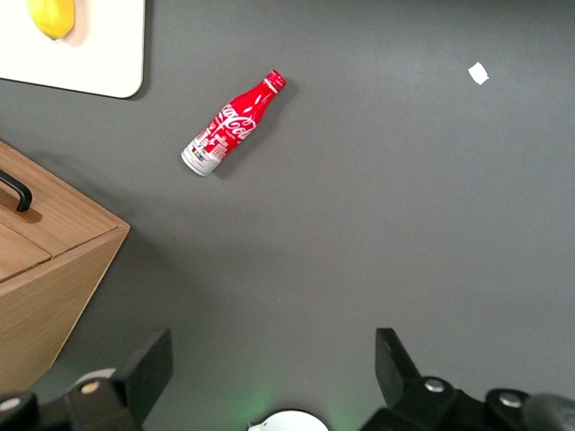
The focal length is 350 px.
Cutting a strip off one side of this photo to lose the yellow lemon but keep the bottle located at 240,116, which side should I cut, right or left?
a: left
b: right
Answer: a
Cropping away the upper part of the picture bit by bit, which of the bottle located at 240,116 or the yellow lemon is the last to remain?
a: the yellow lemon
b: the bottle
Answer: b
Moving from the bottle located at 240,116 to the yellow lemon, does the horizontal pixel coordinate increase?
a: yes
b: no
Answer: b
